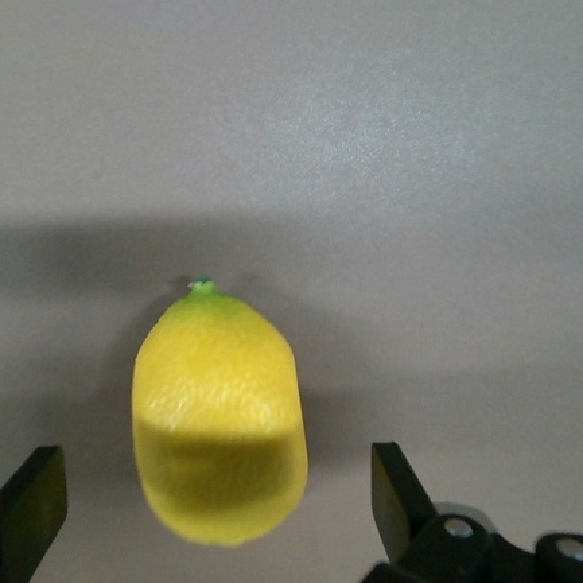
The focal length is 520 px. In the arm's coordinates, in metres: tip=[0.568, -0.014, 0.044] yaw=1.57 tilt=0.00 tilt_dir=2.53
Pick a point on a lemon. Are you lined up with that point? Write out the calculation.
Lemon: pixel (216, 404)
Going straight down, the gripper lands at: (219, 451)
Offset right in the picture ≈ 0.000 m
Offset up in the picture ≈ 0.019 m
Picture right, in the arm's axes = (cos(yaw), sin(yaw)) = (cos(1.57), sin(1.57)) = (0.001, 1.000)
Picture up, in the arm's axes = (-sin(yaw), cos(yaw)) = (-1.000, 0.001)
Move = offset right × picture right + offset up × picture up = 0.000 × (0.001, 1.000) + 0.019 × (-1.000, 0.001) = (-0.019, 0.000) m
Target = tip + move = (0.568, -0.014) + (-0.019, 0.000) = (0.549, -0.014) m
Distance to move = √((-0.019)² + 0.000²) = 0.019 m
Lined up (within 0.02 m)? 0.019 < 0.02, so yes
